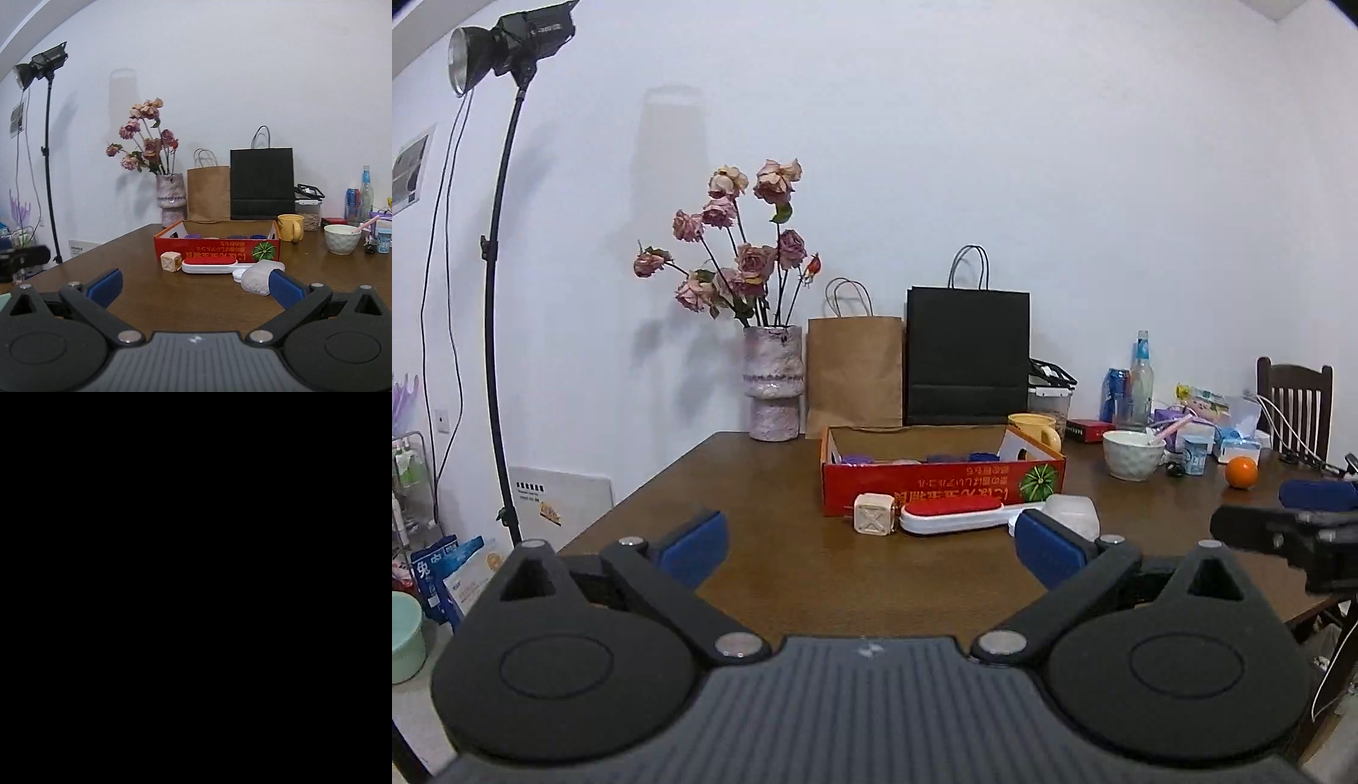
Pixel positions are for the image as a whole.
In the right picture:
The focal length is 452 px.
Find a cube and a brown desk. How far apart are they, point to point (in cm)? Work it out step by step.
Cube: at (875, 513), depth ≈ 49.8 cm
Brown desk: at (767, 580), depth ≈ 40.0 cm
Gap in the image plane ≈ 11.2 cm
Depth gap = 49.8 - 40.0 = 9.8 cm
Total distance = sqrt(gap in the image plane^2 + depth gap^2) = sqrt(11.2^2 + 9.8^2) = 14.9 cm
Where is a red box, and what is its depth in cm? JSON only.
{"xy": [936, 481], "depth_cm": 55.1}
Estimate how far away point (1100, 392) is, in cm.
101.3
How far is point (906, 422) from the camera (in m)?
0.917
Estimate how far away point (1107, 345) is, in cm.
99.4
